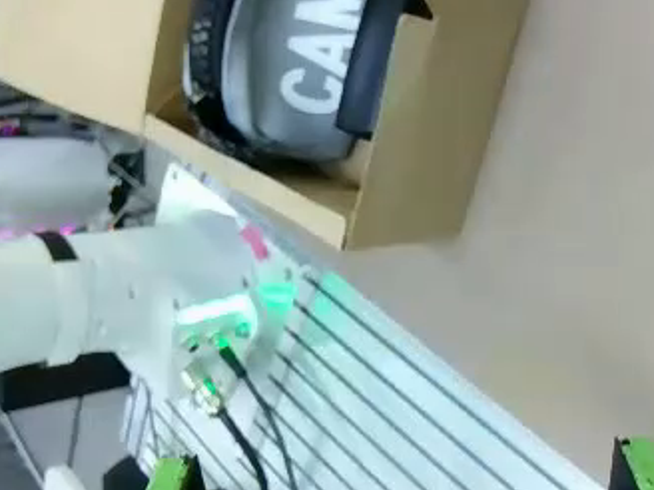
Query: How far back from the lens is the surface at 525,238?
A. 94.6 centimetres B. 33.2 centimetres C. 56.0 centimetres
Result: B
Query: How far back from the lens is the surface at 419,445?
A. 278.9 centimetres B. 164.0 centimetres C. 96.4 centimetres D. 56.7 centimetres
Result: D
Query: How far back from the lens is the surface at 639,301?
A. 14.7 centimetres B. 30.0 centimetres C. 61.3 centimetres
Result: B
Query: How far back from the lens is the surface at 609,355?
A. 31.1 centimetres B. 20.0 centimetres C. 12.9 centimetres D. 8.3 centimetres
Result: A
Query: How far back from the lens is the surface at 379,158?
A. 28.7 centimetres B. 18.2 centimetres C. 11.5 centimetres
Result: A
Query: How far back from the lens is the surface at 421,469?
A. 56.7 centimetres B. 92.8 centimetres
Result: A
